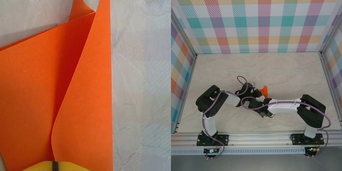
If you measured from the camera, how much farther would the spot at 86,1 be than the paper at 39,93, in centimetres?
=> 3.4
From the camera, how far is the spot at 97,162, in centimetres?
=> 11.1
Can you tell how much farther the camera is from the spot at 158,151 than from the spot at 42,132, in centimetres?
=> 15.6
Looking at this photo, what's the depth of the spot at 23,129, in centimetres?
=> 8.2
